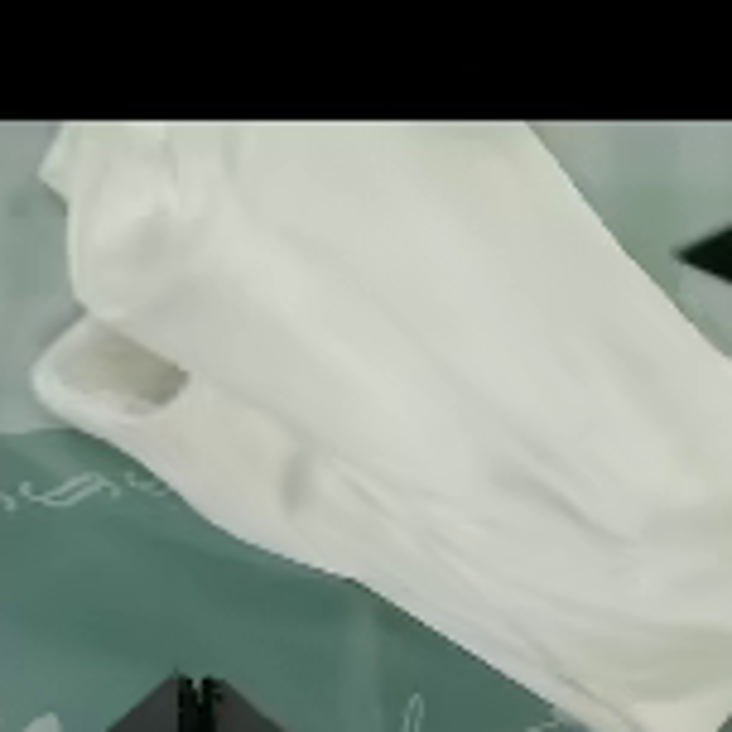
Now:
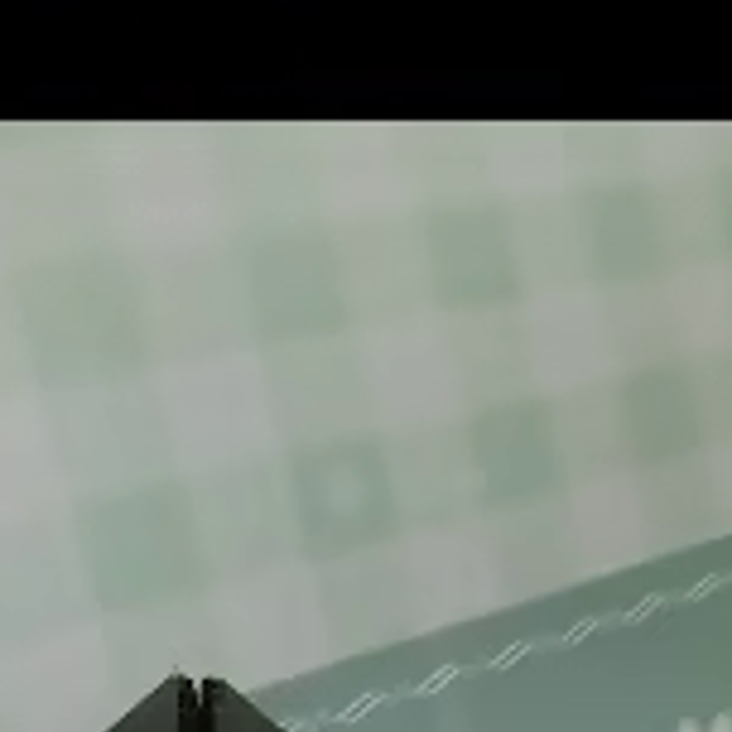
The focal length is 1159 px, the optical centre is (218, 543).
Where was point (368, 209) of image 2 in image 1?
out of view
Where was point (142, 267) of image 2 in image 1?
out of view
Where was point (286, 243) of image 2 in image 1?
out of view
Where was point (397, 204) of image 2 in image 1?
out of view
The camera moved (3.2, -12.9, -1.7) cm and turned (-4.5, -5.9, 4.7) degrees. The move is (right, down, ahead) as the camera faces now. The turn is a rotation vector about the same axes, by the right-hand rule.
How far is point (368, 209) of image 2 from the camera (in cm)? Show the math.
Match in image 1: out of view, so can't triangulate
Estimated depth: about 40.0 cm
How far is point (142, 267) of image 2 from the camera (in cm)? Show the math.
Match in image 1: out of view, so can't triangulate
Estimated depth: about 36.4 cm
